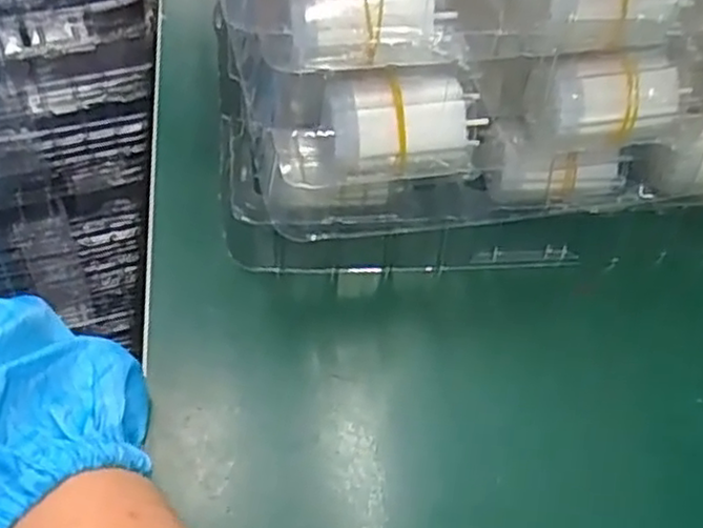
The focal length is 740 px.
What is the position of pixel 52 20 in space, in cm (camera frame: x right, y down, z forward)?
(-22.5, -18.1, 56.1)

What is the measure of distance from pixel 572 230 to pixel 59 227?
1.712ft

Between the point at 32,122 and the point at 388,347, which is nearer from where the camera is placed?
the point at 388,347

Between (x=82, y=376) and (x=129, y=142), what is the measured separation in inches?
17.45

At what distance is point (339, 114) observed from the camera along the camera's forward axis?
11.78 inches

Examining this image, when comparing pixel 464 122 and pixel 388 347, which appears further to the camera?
pixel 388 347

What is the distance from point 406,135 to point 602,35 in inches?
3.47

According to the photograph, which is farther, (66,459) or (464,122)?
(464,122)

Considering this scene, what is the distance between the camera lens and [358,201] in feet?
1.081

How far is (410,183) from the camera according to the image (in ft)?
1.099

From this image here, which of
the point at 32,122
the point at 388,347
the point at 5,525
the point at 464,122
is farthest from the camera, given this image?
the point at 32,122

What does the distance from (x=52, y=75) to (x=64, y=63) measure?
0.014 metres

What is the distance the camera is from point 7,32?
0.556m

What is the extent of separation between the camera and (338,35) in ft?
0.906

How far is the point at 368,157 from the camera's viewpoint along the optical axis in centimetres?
30.4

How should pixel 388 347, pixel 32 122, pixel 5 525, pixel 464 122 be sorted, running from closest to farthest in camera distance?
1. pixel 5 525
2. pixel 464 122
3. pixel 388 347
4. pixel 32 122

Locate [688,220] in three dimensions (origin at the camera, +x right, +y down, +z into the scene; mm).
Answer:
(159, -20, 357)

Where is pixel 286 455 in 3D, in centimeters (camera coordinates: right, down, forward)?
(-3.5, 10.3, 39.4)

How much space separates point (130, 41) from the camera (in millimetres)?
599

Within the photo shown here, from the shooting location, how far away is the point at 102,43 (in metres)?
0.590

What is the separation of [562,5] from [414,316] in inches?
5.85

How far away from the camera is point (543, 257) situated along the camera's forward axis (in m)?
0.352

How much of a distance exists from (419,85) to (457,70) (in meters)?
0.017
